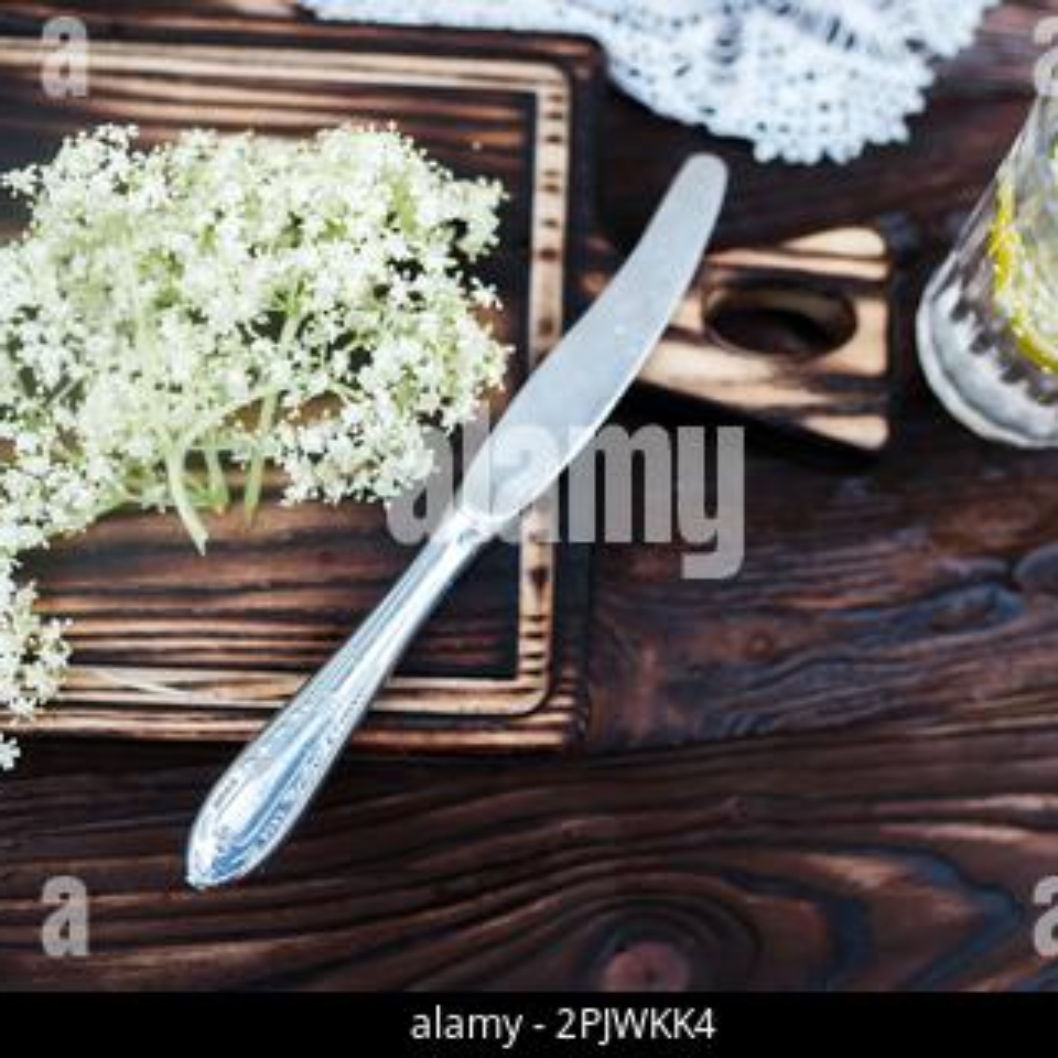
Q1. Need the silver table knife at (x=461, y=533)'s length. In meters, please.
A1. 0.206 m

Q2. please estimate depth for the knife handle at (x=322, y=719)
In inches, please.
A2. 20.5 in

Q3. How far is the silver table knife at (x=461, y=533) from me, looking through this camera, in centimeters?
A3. 53.4 cm

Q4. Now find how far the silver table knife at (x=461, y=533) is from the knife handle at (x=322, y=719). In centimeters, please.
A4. 5.4 cm

